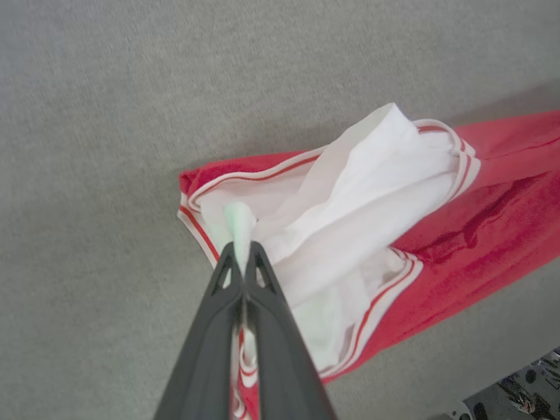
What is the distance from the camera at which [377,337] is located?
0.243m

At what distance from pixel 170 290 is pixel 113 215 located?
7.3cm

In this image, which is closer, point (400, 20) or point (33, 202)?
point (33, 202)

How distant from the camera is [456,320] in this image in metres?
0.261

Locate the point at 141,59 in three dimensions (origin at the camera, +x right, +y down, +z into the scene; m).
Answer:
(-0.122, -0.132, 0.235)

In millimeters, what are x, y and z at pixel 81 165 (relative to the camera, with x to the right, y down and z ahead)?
(-159, -35, 211)

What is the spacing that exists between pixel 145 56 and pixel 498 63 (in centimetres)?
34.5

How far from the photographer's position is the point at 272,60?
0.255 metres

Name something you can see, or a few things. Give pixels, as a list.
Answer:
- white sleeve (372, 170)

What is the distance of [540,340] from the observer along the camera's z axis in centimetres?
28.5

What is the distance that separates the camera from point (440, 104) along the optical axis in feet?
0.907

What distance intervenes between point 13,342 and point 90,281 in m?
0.071

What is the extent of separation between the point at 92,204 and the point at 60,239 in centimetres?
3.6

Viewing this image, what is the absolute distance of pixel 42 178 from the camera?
0.205m

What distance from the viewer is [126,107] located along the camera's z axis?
0.738ft

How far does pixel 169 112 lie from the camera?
231 millimetres
